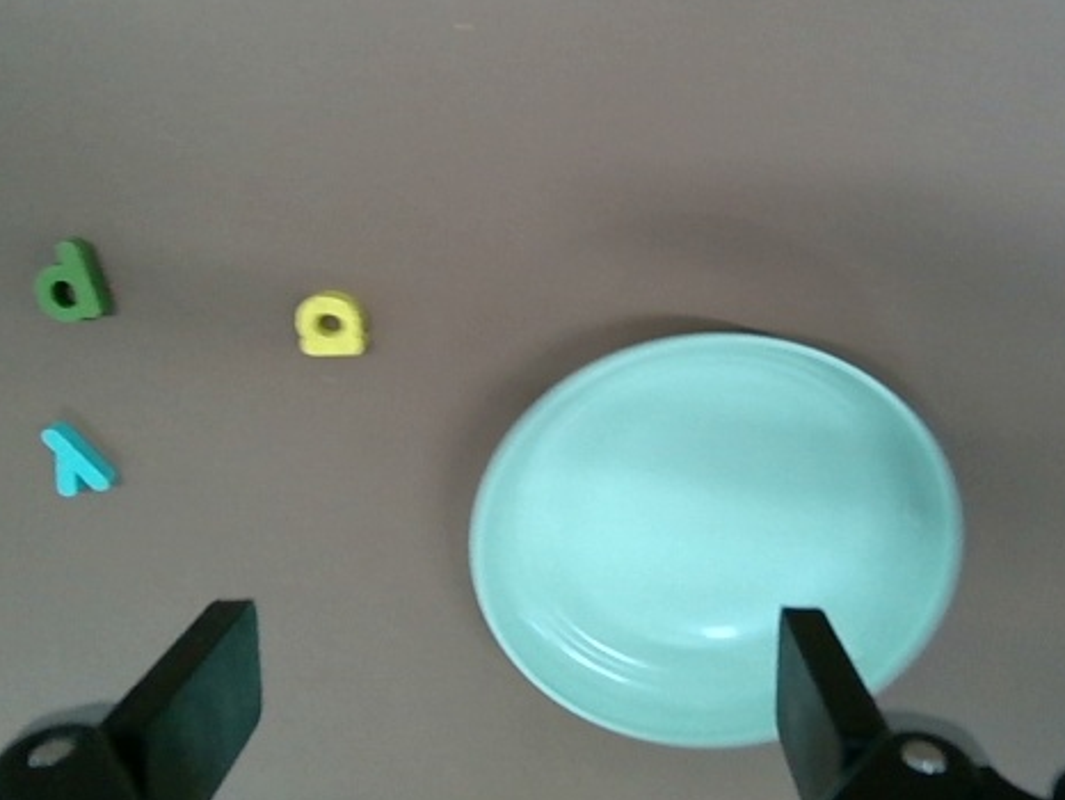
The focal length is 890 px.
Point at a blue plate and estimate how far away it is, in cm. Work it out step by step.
Location: (707, 483)
Opposite edges: (499, 641), (926, 432)
Apparent size = √((926 − 499)² + (641 − 432)²) = 475 px
True size ≈ 19.9 cm
Distance = focal length × true size ÷ apparent size = 890 × 19.9 ÷ 475 = 37.3 cm
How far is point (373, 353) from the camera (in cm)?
36.4
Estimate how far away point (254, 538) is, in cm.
39.5
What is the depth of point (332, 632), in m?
0.411
